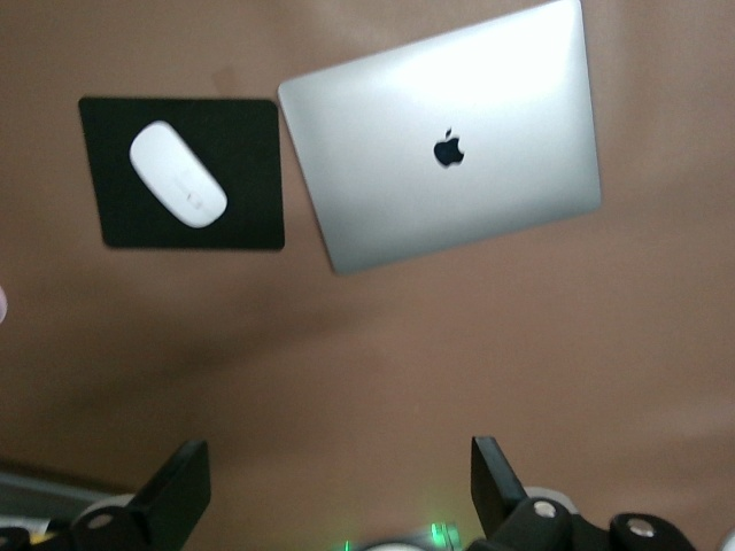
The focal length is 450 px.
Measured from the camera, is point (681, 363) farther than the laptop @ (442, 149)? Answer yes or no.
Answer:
Yes.
